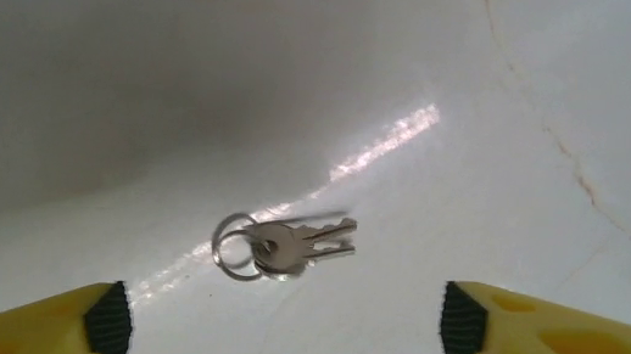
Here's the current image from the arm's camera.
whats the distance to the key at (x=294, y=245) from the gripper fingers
approximately 4.1 centimetres
